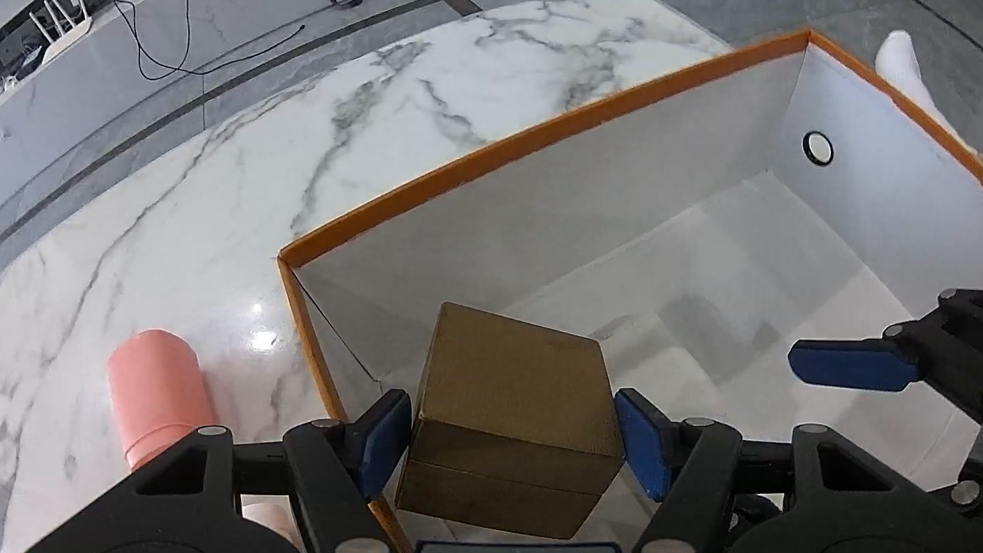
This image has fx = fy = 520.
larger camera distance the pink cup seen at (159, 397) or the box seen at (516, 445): The pink cup.
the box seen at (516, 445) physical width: 2.1 inches.
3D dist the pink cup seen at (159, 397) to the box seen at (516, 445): 8.0 inches.
